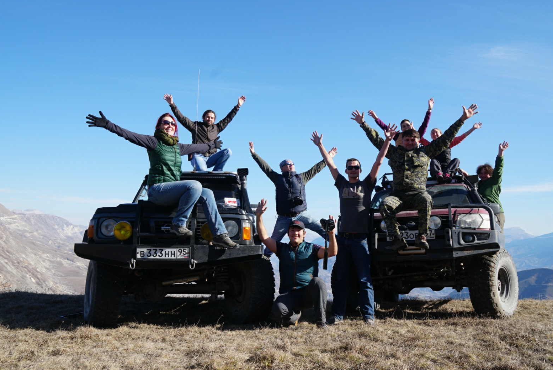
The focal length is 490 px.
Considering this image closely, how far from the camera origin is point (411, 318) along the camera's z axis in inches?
276

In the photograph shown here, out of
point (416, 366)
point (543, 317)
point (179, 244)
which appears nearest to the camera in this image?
point (416, 366)

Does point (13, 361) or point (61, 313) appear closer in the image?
point (13, 361)

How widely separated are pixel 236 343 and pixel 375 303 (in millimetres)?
3494

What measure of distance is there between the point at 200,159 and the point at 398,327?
4.03 meters

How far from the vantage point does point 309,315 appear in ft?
25.7

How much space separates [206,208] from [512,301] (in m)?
4.70

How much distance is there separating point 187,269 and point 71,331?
154 cm

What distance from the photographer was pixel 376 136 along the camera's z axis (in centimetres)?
712

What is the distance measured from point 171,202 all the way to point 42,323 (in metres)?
2.38

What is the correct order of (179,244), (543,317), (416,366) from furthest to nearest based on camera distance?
1. (543,317)
2. (179,244)
3. (416,366)

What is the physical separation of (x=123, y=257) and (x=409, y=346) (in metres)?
3.35

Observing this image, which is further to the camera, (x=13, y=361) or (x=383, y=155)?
(x=383, y=155)

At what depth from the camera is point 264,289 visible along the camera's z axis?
21.3ft

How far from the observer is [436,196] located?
26.3 feet

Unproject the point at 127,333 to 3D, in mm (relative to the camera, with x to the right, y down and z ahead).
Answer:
(-1782, 1774, 5889)

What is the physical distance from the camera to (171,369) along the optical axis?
13.9 ft

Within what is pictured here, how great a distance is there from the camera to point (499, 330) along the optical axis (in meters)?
5.59

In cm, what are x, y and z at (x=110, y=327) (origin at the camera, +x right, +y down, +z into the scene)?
(-215, 184, 635)

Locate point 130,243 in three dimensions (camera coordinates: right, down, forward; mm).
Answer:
(-1801, 719, 6060)

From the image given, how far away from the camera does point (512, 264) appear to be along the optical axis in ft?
23.9

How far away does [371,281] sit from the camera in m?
6.98

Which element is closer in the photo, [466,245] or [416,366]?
[416,366]
